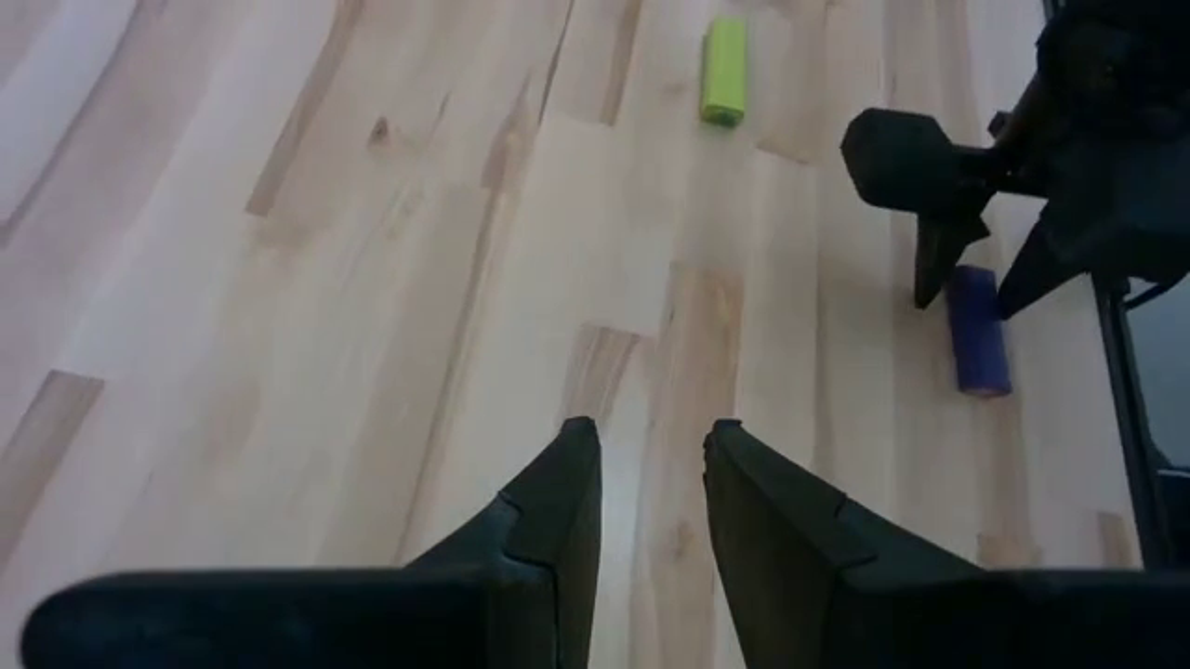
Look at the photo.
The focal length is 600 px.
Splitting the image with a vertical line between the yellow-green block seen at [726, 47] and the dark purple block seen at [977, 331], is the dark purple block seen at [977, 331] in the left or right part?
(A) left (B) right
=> B
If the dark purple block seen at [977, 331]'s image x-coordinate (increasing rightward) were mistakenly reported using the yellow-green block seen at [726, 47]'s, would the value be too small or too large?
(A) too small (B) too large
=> A
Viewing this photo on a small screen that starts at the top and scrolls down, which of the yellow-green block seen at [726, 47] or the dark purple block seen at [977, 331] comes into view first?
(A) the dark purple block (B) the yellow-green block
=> B
